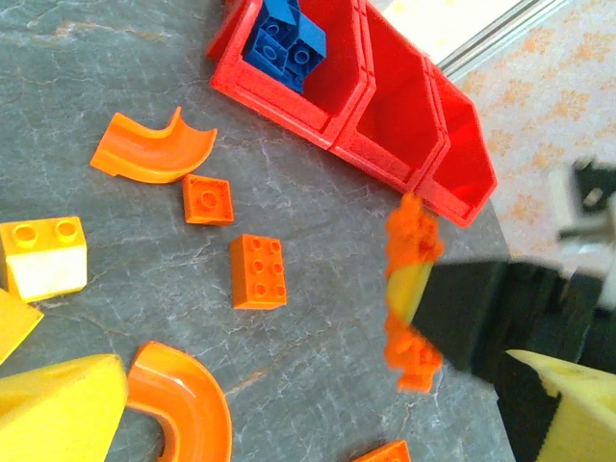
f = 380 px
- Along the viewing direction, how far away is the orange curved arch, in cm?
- 24.4 centimetres or so.
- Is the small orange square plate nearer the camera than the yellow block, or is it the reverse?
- The yellow block is in front.
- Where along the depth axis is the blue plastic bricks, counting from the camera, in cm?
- Somewhere near 33.3 centimetres.
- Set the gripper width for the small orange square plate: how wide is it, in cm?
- Roughly 3.4 centimetres.
